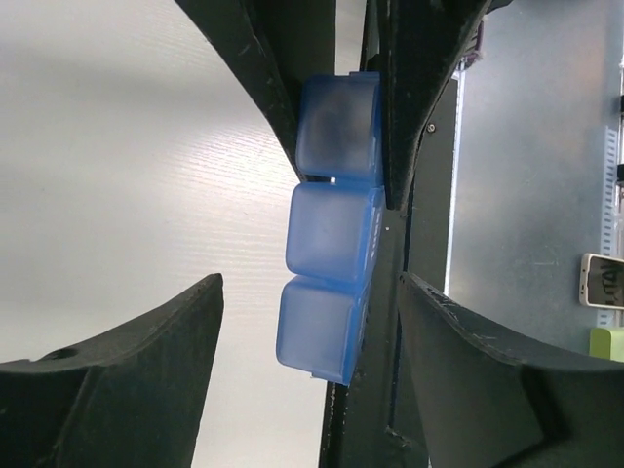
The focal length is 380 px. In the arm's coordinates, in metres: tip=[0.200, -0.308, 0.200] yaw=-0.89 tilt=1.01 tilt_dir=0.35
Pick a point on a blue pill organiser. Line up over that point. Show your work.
Blue pill organiser: at (334, 224)
Where the gripper would land: (310, 282)
Offset right in the picture ≈ -0.015 m (measured parallel to the ground, though from here the point appears right of the landing spot)
Offset up in the picture ≈ 0.018 m
Picture right, in the arm's axes = (cos(yaw), sin(yaw)) = (cos(-0.89), sin(-0.89)) = (0.629, -0.777)
Picture up, in the arm's axes = (-sin(yaw), cos(yaw)) = (0.777, 0.629)
Move = offset right × picture right + offset up × picture up = -0.015 × (0.629, -0.777) + 0.018 × (0.777, 0.629) = (0.005, 0.023) m
New position = tip + move = (0.200, -0.308) + (0.005, 0.023) = (0.205, -0.285) m
Distance to move = √(0.005² + 0.023²) = 0.024 m
Lined up before the move (within 0.02 m)? 0.024 ≥ 0.02, so no
